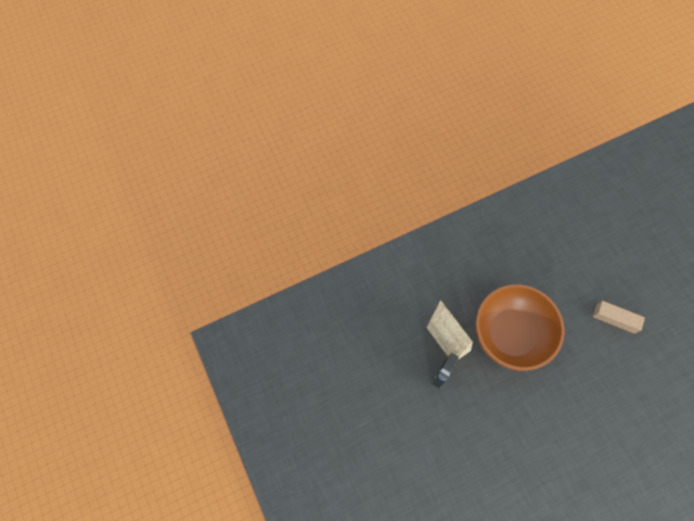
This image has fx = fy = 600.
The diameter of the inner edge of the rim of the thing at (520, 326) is 0.14 metres.
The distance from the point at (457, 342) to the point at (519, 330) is 0.17 metres.
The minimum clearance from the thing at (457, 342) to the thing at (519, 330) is 0.02 metres.
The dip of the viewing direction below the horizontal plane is 71°.
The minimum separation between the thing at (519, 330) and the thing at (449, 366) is 0.05 metres.
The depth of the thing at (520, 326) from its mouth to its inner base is 0.05 metres.
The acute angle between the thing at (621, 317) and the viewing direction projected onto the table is 65°.
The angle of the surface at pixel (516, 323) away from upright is 90°.
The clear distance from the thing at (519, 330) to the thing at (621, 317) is 0.08 metres.
